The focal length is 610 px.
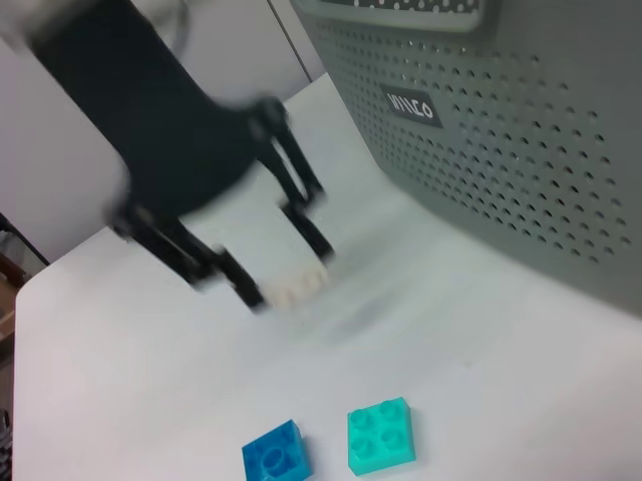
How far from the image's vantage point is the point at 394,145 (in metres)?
0.406

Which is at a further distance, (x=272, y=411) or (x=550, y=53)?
(x=272, y=411)

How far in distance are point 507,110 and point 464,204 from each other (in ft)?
0.354

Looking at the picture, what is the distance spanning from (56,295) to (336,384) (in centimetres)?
40.2

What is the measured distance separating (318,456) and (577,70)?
220mm

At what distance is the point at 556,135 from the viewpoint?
0.793 feet

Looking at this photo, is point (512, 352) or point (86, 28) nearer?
point (86, 28)

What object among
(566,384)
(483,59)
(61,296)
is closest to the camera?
(483,59)

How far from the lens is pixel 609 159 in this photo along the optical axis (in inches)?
8.90

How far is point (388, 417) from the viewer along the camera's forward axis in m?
0.298

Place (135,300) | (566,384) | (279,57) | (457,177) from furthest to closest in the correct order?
1. (279,57)
2. (135,300)
3. (457,177)
4. (566,384)

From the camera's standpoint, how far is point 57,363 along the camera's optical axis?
1.719 feet

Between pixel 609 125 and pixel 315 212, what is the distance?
314mm

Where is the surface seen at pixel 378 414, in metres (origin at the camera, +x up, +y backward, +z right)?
(-0.086, -0.306, 0.026)

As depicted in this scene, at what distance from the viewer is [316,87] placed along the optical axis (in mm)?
734

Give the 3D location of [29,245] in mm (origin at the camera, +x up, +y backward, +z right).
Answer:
(-1, -745, -361)

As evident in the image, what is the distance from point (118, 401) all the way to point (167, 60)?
27.9 cm

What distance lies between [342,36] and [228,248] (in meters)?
0.239

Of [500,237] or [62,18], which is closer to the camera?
[62,18]

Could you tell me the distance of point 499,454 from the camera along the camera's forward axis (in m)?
0.272

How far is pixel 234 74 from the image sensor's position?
28.84 inches

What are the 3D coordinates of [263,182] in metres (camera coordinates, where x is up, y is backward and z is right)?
(0.061, -0.602, -0.063)

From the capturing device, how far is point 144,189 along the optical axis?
0.276 m
